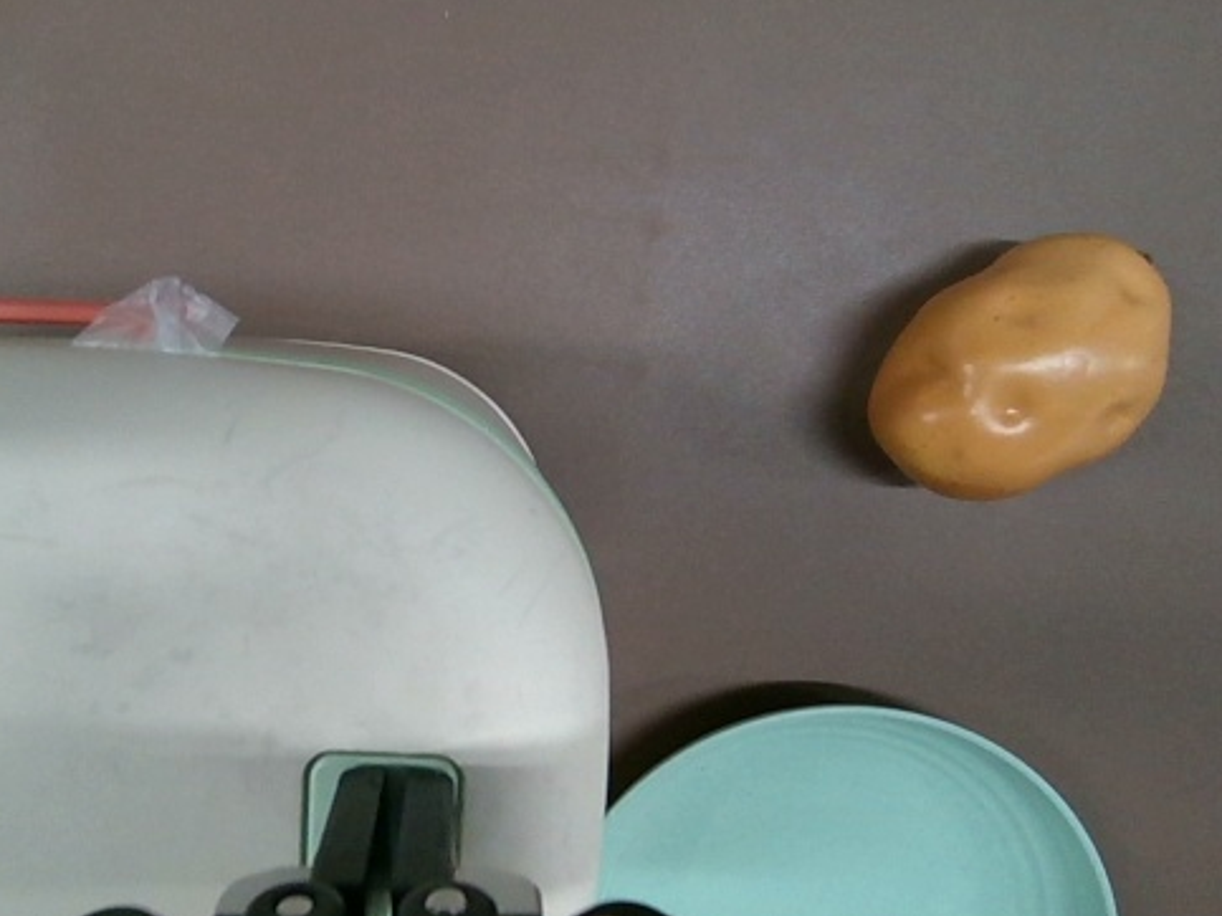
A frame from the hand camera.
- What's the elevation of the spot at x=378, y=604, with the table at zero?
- Its height is 0.184 m.
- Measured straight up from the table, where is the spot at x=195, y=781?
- Its height is 0.186 m.
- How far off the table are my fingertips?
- The drop is 0.187 m.
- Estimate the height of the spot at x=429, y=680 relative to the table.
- Its height is 0.184 m.
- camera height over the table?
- It's 0.331 m up.
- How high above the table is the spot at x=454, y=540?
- It's 0.180 m up.
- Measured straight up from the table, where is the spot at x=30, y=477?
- Its height is 0.182 m.
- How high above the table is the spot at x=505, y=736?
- Its height is 0.182 m.
